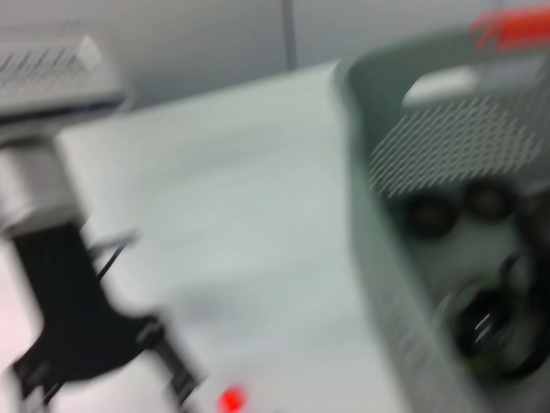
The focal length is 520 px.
the point at [473, 223] camera distance - 19.6 inches.
which nearer the point at [394, 60] vs the point at [232, 163] - The point at [394, 60].
3D distance between the point at [486, 329] and the point at [247, 224] - 9.4 inches.
farther object (the point at [486, 329] | the point at [247, 224]) - The point at [247, 224].
